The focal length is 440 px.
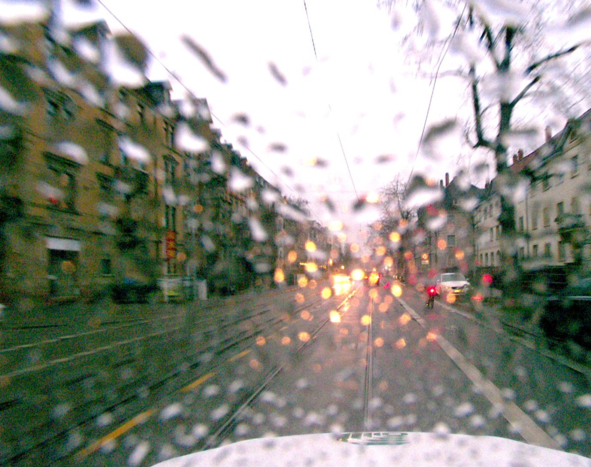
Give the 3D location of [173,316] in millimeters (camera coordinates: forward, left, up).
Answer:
(20759, 5326, -3791)

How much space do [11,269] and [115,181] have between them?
32.9 feet

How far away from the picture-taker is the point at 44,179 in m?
25.6

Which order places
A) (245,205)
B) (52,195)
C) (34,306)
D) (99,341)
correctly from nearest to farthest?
(99,341), (34,306), (52,195), (245,205)

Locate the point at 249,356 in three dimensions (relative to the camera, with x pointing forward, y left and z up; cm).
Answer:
(863, 84, -238)

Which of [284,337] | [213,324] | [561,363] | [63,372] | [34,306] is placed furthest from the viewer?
[34,306]

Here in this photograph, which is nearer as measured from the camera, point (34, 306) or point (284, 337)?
point (284, 337)

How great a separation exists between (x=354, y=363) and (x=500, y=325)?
6.48 m

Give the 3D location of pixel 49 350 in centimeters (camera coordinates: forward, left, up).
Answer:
(1127, 568, -277)

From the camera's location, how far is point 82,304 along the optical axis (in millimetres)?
27470

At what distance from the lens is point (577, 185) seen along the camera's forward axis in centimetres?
2861

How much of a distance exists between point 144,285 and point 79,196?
22.5 ft

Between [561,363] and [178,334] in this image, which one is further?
[178,334]

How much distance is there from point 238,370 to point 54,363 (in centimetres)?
415

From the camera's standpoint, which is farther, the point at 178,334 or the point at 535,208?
the point at 535,208

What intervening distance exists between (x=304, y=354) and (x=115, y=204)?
26553mm

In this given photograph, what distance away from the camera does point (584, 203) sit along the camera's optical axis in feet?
90.3

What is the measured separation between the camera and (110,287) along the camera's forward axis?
30.8 meters

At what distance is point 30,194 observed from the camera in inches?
967

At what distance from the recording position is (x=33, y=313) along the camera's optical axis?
23720mm

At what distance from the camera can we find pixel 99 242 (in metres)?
29.9

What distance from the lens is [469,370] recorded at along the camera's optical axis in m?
6.39

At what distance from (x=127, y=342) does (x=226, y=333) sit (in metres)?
2.43
